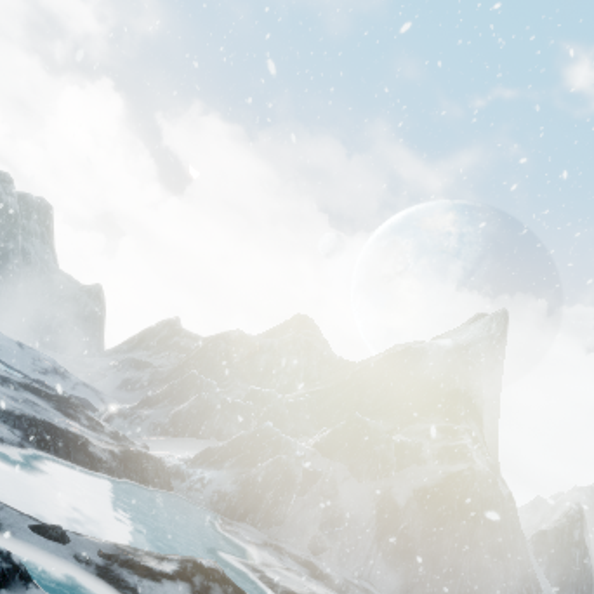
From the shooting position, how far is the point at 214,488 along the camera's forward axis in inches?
1242

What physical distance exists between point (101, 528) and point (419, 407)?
4419 centimetres

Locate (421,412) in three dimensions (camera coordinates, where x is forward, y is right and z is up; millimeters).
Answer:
(54438, 12593, -11895)

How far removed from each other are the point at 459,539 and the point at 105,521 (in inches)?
1019

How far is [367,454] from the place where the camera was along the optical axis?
4006 centimetres

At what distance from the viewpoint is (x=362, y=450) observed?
40.6m

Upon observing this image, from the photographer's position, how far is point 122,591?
10.5 m

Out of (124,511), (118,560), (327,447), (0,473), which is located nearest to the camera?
(118,560)

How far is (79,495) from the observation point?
18.2m

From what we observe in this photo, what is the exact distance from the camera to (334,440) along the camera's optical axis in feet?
135

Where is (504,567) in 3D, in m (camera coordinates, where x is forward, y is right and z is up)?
(34.91, 13.79, -18.03)

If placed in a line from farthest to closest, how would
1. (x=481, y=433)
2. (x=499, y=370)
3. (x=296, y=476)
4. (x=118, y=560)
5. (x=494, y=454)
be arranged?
1. (x=499, y=370)
2. (x=494, y=454)
3. (x=481, y=433)
4. (x=296, y=476)
5. (x=118, y=560)

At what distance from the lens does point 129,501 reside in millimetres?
22285

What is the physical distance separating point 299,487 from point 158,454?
1064 cm

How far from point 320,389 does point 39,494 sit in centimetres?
4514

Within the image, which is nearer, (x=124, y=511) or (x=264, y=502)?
(x=124, y=511)

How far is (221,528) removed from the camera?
25.3 m

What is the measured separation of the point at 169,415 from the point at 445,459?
899 inches

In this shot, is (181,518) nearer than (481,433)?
Yes

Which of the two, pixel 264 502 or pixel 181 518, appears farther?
pixel 264 502

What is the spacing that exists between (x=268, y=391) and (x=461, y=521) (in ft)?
79.4

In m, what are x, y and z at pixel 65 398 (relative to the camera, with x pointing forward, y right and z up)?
(34.46, -14.08, -6.46)

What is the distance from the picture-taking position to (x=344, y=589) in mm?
24285
